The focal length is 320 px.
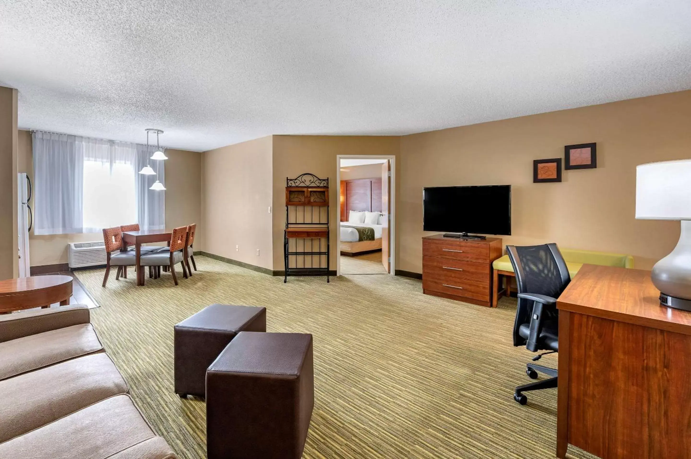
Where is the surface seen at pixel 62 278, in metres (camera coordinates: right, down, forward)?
(-2.40, 0.41, 2.75)

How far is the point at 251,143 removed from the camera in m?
6.03

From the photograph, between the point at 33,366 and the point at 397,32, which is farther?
the point at 397,32

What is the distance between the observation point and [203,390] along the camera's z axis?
2.05m

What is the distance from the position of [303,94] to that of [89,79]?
2.01 metres

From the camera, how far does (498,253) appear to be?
4.25m

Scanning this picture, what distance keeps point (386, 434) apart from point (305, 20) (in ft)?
8.26

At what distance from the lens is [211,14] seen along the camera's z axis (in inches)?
78.9

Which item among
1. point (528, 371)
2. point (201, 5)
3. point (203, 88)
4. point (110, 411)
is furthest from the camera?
point (203, 88)

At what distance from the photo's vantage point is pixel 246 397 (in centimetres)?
150

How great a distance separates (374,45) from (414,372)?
2.44 meters

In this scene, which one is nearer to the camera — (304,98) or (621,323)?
(621,323)

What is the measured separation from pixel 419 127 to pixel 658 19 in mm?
2924

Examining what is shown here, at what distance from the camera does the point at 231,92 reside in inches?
134

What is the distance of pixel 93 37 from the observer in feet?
7.47

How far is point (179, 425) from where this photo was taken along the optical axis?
6.01 feet

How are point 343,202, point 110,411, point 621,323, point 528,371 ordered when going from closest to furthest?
1. point 110,411
2. point 621,323
3. point 528,371
4. point 343,202

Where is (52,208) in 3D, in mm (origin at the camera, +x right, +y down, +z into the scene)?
(-5000, -355, 5535)

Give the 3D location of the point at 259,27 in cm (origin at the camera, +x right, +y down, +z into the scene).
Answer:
(-57, -134, 214)

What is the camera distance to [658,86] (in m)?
3.18

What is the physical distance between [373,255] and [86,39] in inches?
253

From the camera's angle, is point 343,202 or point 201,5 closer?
point 201,5

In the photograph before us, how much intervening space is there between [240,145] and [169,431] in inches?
213
